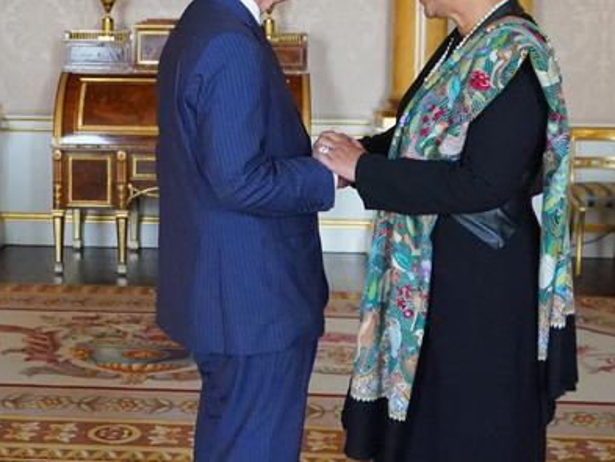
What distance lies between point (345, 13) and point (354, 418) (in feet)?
18.8

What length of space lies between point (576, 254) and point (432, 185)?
553cm

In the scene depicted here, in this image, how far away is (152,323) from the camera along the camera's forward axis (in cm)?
639

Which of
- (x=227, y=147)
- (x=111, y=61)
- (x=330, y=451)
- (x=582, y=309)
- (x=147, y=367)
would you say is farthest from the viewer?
(x=111, y=61)

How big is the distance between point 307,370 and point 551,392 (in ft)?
1.75

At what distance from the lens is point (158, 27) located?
26.7 ft

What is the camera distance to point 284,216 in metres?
2.81

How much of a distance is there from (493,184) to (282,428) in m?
0.69

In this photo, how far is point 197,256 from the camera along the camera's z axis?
279 cm

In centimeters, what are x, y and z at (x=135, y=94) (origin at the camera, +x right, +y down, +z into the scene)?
(-99, -79, 798)

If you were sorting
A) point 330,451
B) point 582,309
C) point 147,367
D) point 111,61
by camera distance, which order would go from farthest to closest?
point 111,61
point 582,309
point 147,367
point 330,451

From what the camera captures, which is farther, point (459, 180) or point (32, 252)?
point (32, 252)

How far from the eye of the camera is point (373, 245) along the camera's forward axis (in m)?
3.08

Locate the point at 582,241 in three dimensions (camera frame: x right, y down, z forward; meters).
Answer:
(1.73, 0.07, 8.54)

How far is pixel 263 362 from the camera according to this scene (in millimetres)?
2846

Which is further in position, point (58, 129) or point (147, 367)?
point (58, 129)

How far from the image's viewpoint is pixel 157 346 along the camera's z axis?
596 cm

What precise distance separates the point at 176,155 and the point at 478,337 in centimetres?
74

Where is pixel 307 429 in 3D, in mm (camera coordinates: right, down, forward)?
(0, 691, 4761)

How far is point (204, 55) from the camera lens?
2.65 m

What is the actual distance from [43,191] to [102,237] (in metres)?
0.47

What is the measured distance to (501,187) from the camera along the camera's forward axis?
2762mm

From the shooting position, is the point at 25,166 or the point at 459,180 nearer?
the point at 459,180
